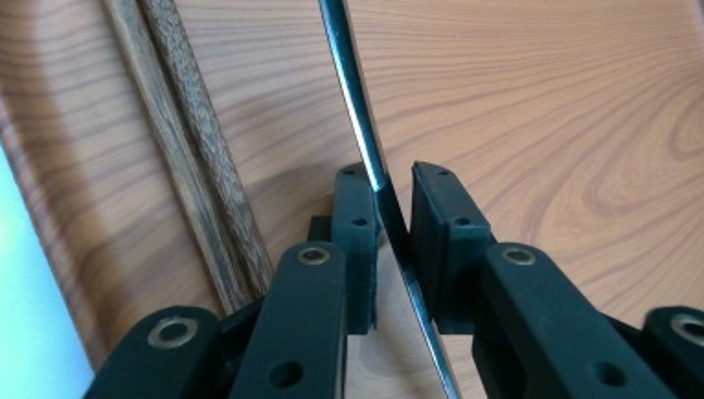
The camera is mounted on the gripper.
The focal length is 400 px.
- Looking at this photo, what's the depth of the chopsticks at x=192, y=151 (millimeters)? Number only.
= 92
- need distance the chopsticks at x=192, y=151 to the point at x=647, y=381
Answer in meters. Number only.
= 0.091
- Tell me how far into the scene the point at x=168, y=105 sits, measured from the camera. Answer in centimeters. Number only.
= 9.0
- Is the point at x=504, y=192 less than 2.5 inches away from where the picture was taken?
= No.
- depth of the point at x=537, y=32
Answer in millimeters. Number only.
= 168
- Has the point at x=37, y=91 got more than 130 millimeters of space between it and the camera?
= No.
